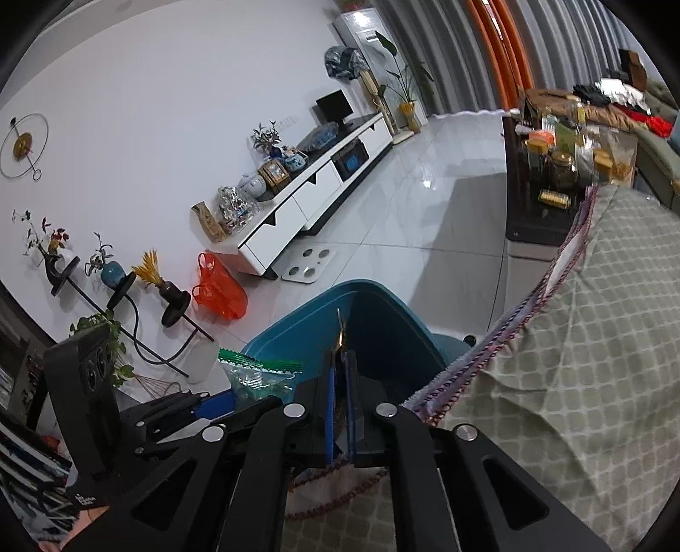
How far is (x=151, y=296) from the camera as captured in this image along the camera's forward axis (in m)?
1.21

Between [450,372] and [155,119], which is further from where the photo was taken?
[155,119]

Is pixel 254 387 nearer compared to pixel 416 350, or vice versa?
pixel 254 387

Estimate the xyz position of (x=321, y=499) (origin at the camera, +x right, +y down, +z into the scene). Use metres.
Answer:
(-0.007, 0.103, 0.100)

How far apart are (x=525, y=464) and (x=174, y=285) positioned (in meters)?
1.51

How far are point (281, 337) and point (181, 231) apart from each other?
54.41 inches

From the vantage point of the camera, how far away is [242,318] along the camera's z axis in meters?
1.48

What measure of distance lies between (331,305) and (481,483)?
0.27 m

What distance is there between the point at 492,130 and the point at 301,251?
6.905 feet

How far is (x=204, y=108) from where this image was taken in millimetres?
1231

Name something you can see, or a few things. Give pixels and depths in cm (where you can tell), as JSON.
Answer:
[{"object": "white TV cabinet", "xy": [310, 199], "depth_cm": 163.6}, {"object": "checked green cloth", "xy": [595, 339]}, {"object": "orange plastic bag", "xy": [216, 292], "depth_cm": 139.7}]

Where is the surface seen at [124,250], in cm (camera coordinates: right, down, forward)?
(-114.7, -22.9, 106.1)

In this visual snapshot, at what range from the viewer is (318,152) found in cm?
174.1

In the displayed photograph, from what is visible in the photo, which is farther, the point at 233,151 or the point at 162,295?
the point at 233,151

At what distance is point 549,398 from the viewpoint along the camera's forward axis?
0.08 m

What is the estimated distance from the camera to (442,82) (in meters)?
2.11

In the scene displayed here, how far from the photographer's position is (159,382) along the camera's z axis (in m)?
1.24

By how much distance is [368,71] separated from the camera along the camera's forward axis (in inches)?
77.65
